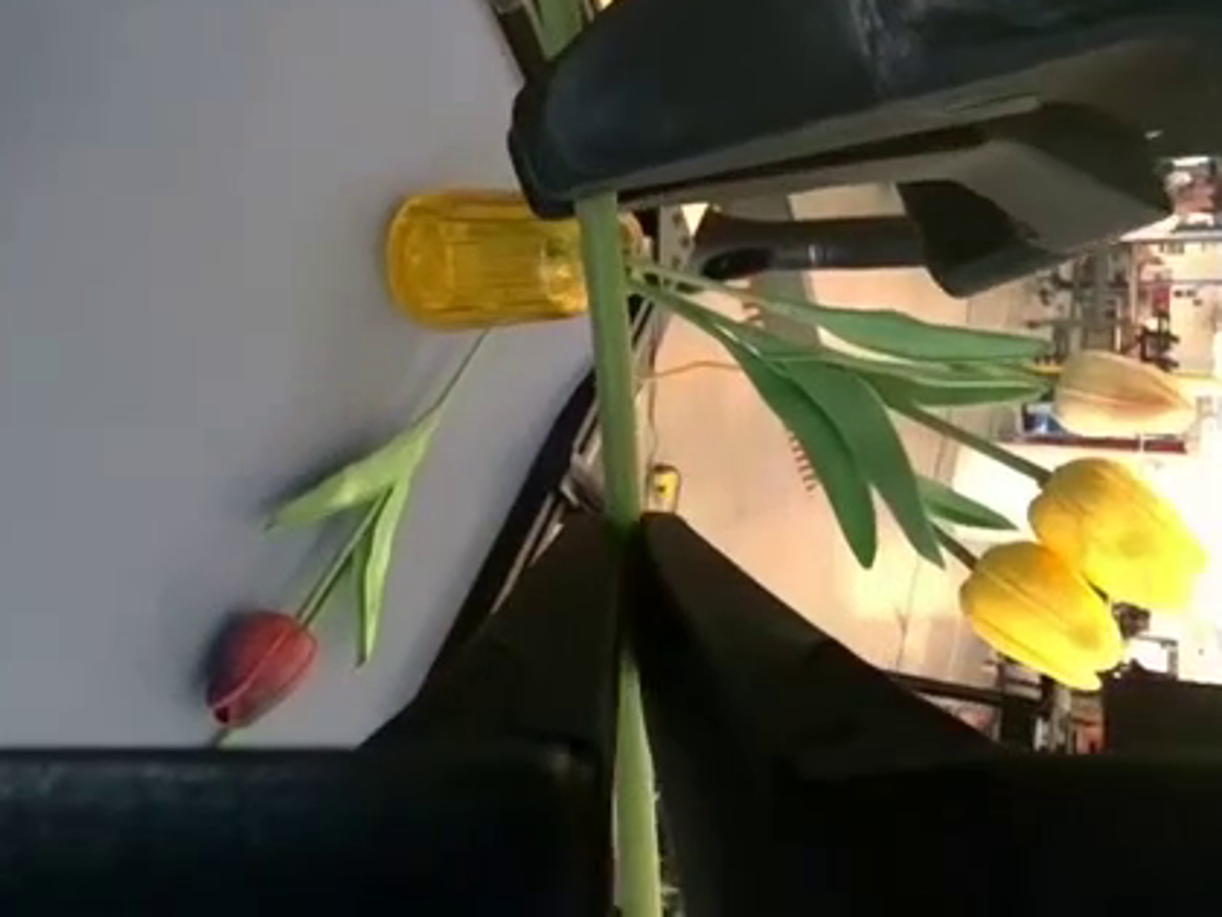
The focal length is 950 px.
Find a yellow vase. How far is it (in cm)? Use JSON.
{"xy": [481, 260], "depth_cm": 41.3}
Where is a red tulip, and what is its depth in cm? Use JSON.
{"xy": [269, 644], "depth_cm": 36.3}
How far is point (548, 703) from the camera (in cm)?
6.4
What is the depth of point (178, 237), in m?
0.34
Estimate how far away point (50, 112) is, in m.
0.30
